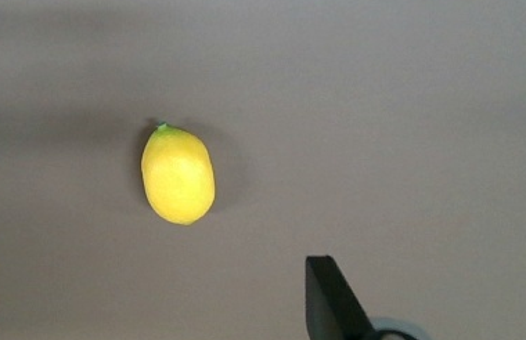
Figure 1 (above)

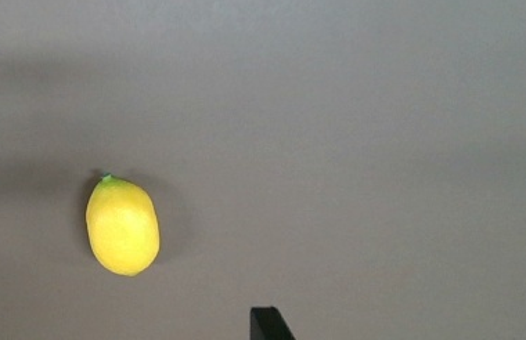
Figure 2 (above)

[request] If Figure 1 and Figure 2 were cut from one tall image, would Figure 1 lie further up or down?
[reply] down
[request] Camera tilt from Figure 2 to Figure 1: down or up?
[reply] down
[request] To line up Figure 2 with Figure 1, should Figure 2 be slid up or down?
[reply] up
